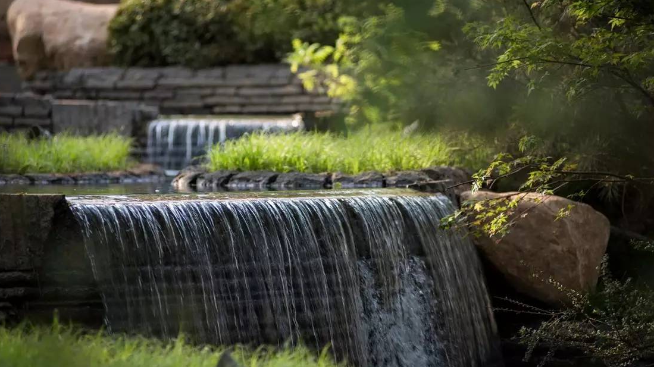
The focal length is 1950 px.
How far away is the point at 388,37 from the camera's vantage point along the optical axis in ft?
71.1

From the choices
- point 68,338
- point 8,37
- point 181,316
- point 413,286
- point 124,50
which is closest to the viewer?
point 68,338

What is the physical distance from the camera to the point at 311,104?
97.7 ft

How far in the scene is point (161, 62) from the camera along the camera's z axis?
1283 inches

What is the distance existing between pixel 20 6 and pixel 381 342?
21231 millimetres

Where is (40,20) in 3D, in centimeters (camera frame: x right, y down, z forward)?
(-490, -279, 3340)

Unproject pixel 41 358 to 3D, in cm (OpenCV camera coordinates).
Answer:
(-119, 73, 816)

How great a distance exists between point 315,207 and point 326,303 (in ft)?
2.79

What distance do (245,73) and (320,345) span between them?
17.8 meters

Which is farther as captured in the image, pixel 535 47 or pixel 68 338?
pixel 535 47

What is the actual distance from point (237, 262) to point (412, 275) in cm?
244

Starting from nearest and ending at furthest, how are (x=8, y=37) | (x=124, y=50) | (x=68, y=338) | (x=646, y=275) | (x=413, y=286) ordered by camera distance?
(x=68, y=338) < (x=413, y=286) < (x=646, y=275) < (x=124, y=50) < (x=8, y=37)

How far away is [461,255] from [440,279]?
3.01 feet

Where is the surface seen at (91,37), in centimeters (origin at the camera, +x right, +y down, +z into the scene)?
(-399, -247, 3309)

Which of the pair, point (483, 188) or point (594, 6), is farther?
point (483, 188)

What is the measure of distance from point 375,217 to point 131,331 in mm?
3499

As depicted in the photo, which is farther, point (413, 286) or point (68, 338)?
point (413, 286)

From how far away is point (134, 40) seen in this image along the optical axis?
106 feet

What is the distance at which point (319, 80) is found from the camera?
28724 mm

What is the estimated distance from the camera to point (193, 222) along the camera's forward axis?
12863mm

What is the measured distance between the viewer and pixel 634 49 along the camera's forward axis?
16403 mm

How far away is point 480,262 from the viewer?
17018 millimetres

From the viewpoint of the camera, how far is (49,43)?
32835mm
